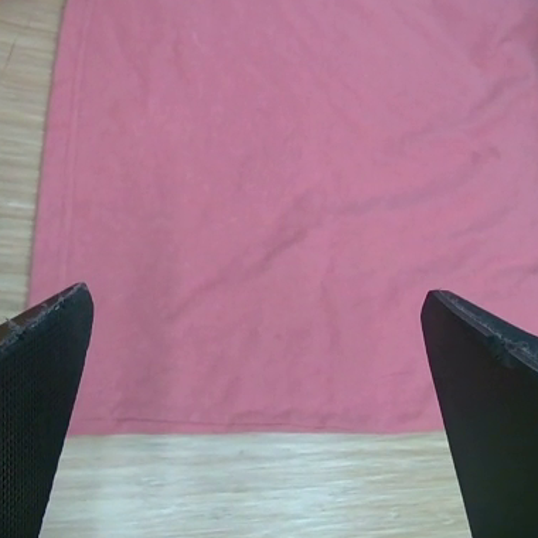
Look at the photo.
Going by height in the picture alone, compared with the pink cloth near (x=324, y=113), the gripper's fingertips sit lower.
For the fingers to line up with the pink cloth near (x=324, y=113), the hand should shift 4.7 cm to the right.
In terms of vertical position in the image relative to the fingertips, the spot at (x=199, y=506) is further down.
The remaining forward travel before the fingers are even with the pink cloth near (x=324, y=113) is 28.1 cm.
